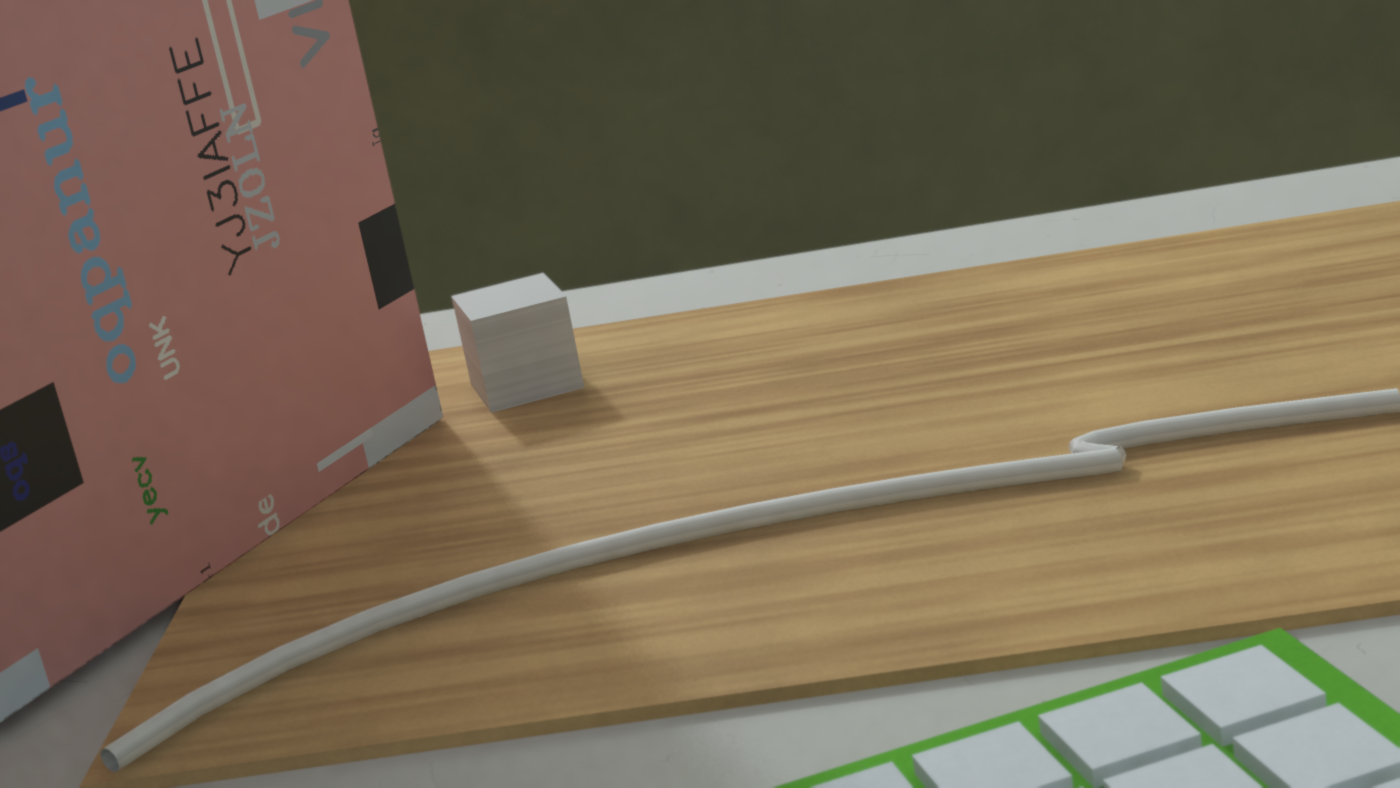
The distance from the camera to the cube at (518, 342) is 0.466 m.
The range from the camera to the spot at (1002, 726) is 0.282 m.
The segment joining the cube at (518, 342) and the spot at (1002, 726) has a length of 0.211 m.
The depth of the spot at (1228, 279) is 0.470 m.
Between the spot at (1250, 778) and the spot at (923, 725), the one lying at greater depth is the spot at (923, 725).
